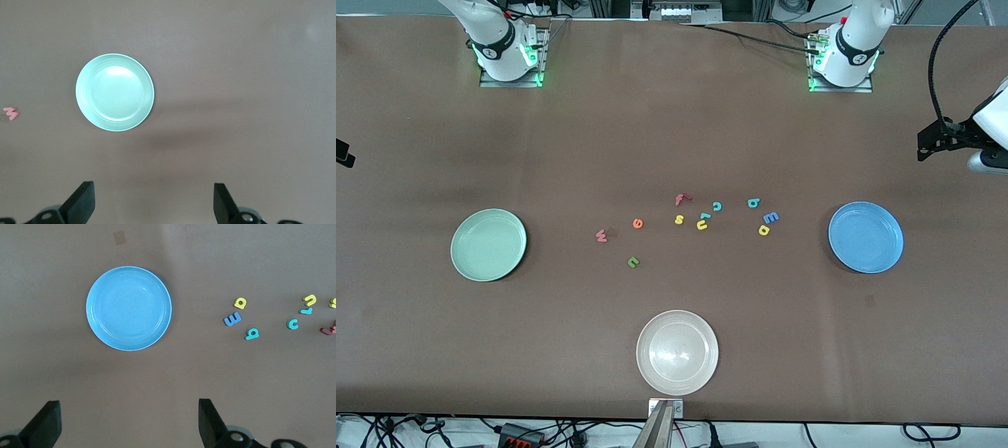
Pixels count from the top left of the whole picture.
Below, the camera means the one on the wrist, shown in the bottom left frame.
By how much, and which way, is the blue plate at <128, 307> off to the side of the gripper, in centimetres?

left: 3.0

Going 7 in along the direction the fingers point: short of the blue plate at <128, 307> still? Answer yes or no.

Yes.

